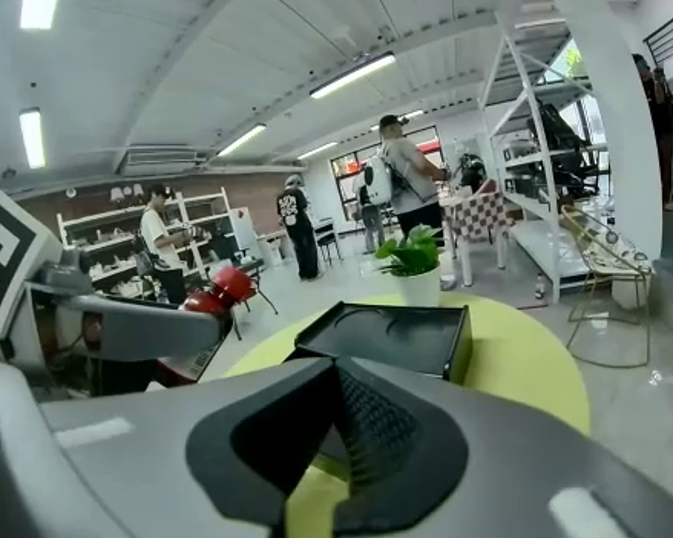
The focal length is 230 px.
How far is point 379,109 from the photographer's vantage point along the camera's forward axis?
371.4cm

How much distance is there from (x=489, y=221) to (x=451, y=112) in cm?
364.0

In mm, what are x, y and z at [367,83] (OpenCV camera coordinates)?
(478, -2840, 2893)

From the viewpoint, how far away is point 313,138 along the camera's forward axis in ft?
14.03

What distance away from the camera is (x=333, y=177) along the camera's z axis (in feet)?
14.63

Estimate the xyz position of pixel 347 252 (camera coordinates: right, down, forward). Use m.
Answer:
(0.203, -0.316, 4.344)

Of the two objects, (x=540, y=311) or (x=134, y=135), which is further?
(x=134, y=135)

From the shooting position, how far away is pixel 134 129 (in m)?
1.99

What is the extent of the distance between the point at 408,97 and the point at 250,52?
9.631 ft

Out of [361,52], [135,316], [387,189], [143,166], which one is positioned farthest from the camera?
[143,166]

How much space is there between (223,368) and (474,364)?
1.90 meters

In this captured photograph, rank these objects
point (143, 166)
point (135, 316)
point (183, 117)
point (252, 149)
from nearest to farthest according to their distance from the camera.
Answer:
point (135, 316) → point (183, 117) → point (143, 166) → point (252, 149)

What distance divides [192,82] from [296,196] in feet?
6.29

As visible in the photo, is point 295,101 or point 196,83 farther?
point 295,101

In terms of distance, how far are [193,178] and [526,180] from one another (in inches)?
204.82

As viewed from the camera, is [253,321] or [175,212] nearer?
[253,321]

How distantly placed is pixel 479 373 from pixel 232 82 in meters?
3.35

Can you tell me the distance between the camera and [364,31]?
173.7cm

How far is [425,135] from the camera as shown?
4.18 m

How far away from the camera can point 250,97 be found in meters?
2.62

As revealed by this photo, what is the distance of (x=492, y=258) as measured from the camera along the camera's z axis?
222.8 centimetres

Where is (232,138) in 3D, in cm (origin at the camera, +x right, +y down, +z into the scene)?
(-187.4, -229.0, 352.4)

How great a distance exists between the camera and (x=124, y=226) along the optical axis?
284.9cm
